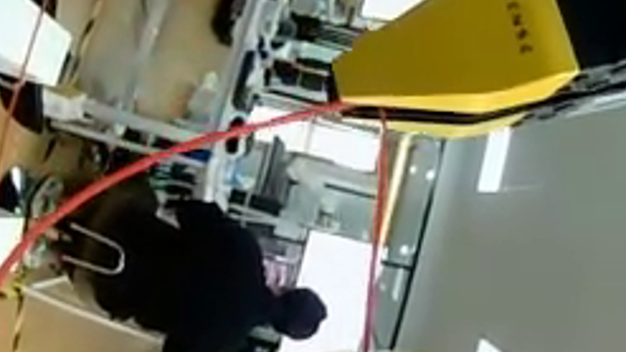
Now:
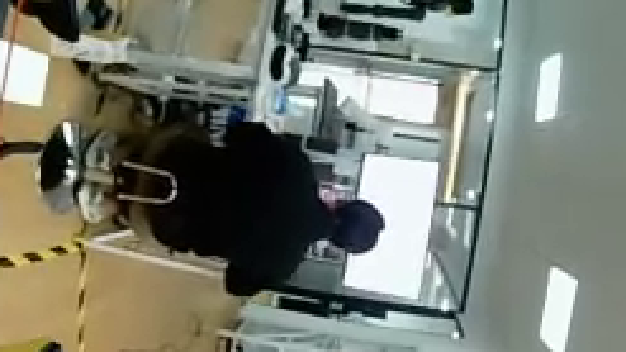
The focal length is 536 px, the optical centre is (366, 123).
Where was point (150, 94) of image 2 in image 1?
[100, 141]
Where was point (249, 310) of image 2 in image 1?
hidden
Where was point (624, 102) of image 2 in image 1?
[570, 192]
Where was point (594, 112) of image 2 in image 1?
[541, 195]
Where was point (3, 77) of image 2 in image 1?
out of view
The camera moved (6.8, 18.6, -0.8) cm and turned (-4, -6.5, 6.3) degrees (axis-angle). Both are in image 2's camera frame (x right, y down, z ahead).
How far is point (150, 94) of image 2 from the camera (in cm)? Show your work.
In image 1: (100, 141)
Lens distortion: too large to triangulate
Depth ≈ 255.9 cm
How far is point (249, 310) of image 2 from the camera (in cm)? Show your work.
In image 1: hidden, so can't triangulate
Depth ≈ 486.8 cm
